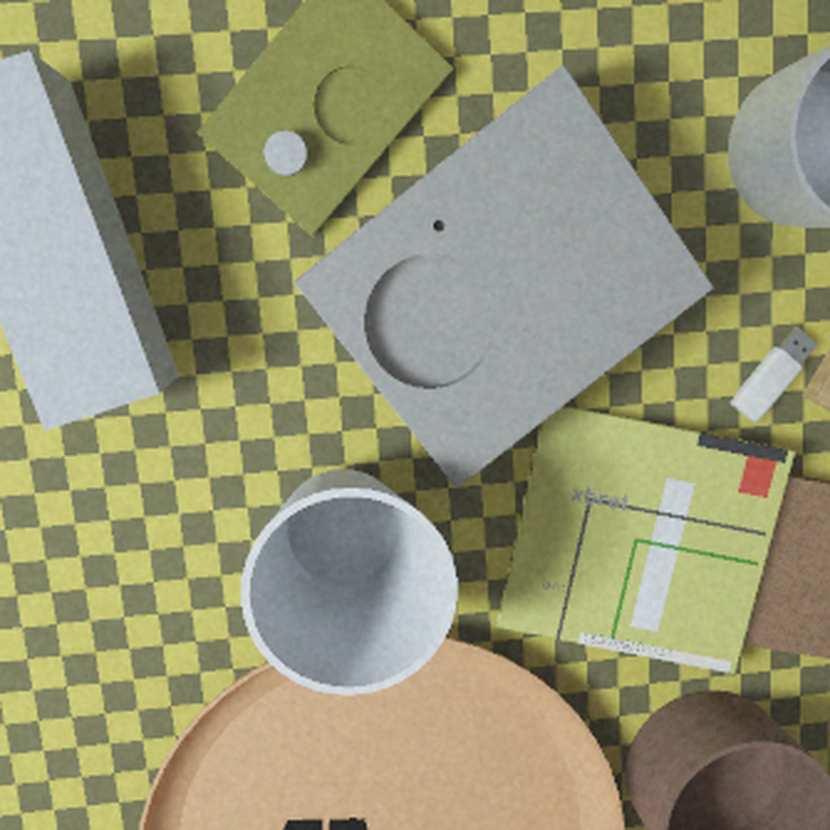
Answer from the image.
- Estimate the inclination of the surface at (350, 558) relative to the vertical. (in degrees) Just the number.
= 90
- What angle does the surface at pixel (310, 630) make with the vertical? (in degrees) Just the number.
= 7
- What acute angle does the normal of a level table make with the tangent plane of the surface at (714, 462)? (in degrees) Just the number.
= 82
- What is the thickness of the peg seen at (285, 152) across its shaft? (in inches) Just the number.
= 0.6
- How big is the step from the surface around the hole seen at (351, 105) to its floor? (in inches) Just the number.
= 0.2
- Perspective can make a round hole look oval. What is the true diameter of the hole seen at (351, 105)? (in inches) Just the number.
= 1.2
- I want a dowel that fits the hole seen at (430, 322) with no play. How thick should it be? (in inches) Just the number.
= 2.0
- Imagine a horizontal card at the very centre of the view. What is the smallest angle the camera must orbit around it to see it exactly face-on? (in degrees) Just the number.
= 10
